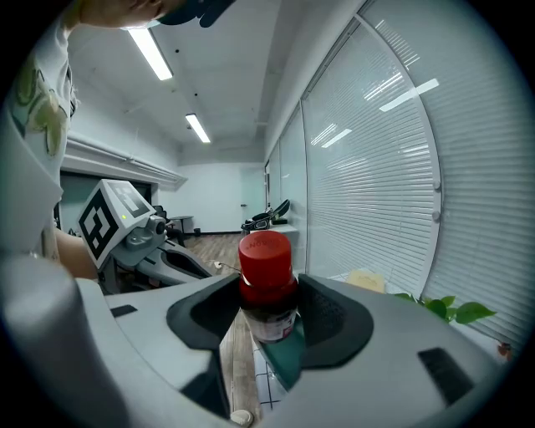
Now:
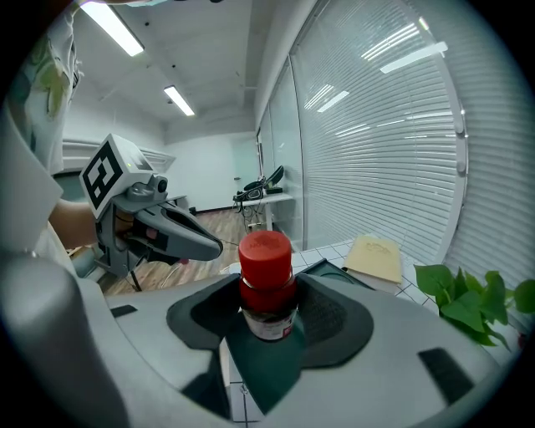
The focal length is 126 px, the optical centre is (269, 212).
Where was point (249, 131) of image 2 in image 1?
[258, 162]
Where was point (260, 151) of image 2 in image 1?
[267, 181]
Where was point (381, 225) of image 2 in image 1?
[373, 260]
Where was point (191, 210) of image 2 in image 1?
[195, 231]
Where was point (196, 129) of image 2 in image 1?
[209, 155]
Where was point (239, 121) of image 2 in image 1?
[250, 152]
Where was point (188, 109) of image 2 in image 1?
[205, 136]
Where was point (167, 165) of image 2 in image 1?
[178, 185]
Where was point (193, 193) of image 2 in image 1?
[200, 215]
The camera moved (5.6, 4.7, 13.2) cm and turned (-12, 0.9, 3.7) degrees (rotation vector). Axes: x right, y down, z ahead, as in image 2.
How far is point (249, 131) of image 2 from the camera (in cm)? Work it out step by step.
Match in image 1: (258, 162)
Lens distortion: too large to triangulate
Depth: about 371.1 cm
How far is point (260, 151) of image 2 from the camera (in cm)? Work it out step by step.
Match in image 1: (267, 181)
Lens distortion: small
Without the rotation = (267, 181) rotated by (12, -0.9, -3.7) degrees = (262, 151)
Disparity in x = 262 - 260 = 2 px, too small to triangulate
Depth: about 373.7 cm
